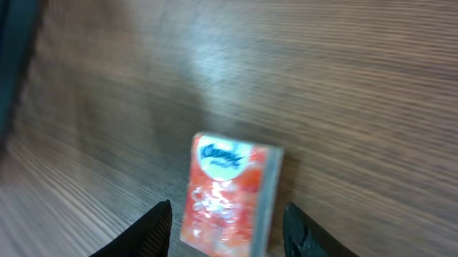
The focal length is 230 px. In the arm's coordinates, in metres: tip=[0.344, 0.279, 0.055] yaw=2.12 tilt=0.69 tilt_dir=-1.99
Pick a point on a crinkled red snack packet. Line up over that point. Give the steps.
Crinkled red snack packet: pixel (234, 164)
Spot straight below the gripper: (255, 198)
Gap right in the picture ≈ -0.012 m
Gap up in the picture ≈ 0.018 m
Picture right, in the arm's axes = (cos(yaw), sin(yaw)) = (cos(2.12), sin(2.12)) = (-0.522, 0.853)
Picture up, in the arm's axes = (-sin(yaw), cos(yaw)) = (-0.853, -0.522)
Move = gap right × picture right + gap up × picture up = -0.012 × (-0.522, 0.853) + 0.018 × (-0.853, -0.522) = (-0.009, -0.020) m
New position = tip + move = (0.344, 0.279) + (-0.009, -0.020) = (0.335, 0.259) m
Length of the move = √((-0.009)² + (-0.020)²) = 0.022 m
Lined up already (within 0.02 m)? 0.022 ≥ 0.02, so no
